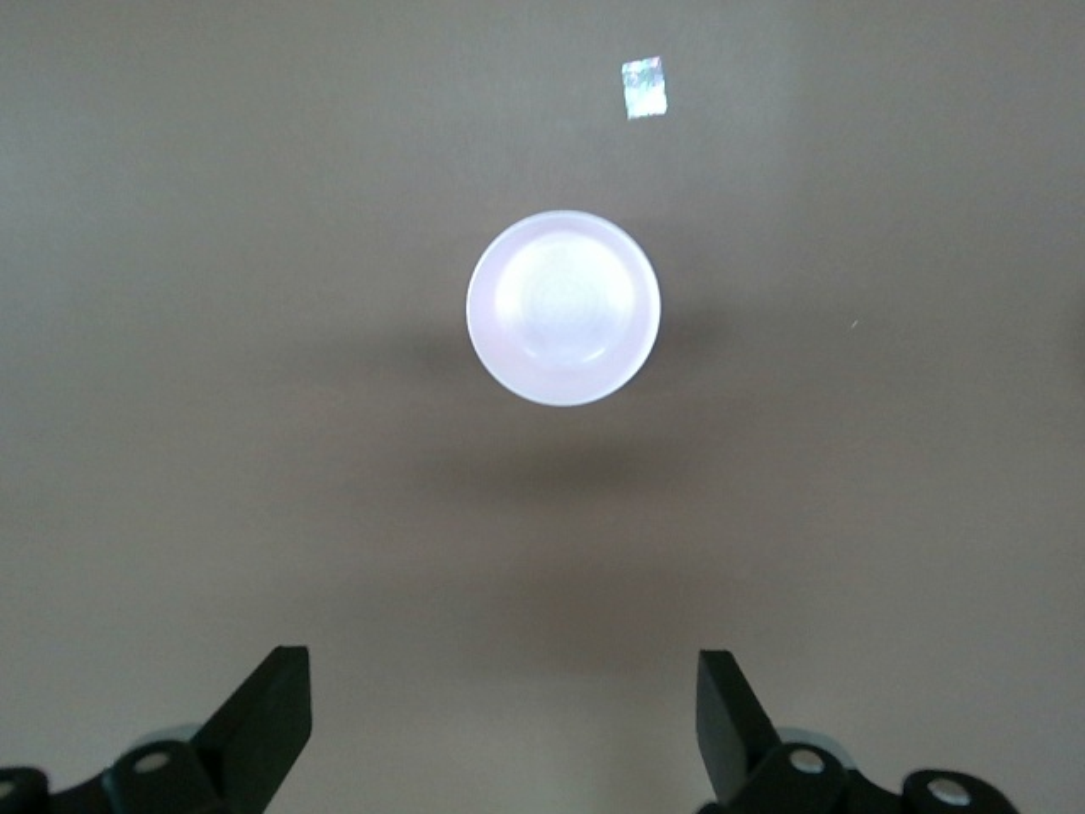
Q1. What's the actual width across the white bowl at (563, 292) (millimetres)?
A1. about 125 mm

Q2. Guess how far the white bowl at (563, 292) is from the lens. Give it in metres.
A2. about 0.441 m

